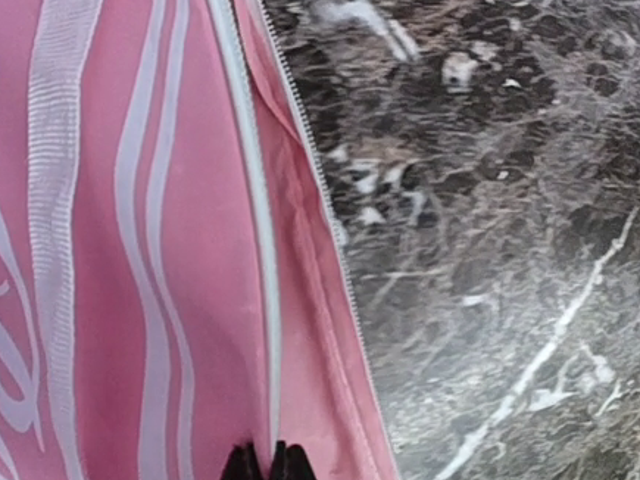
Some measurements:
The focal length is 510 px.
Question: Is the spot at (334, 337) nearer to the camera than the spot at (31, 153), or the other way round?
Answer: spot at (31, 153)

Question: Ranking the spot at (574, 442) and the spot at (46, 131) by distance from the camera, which comes out farther?
Answer: spot at (574, 442)

Question: Which of the spot at (84, 215) and the spot at (264, 34) is the camera farther from?
Answer: spot at (264, 34)

Question: Camera-to-spot at (61, 74) range in inches? Leave out the unit.
Answer: 5.2

Question: How far apart are the spot at (46, 131) and the spot at (61, 74) in real space, point to point in inches? Leave out the unit.
Answer: 0.7

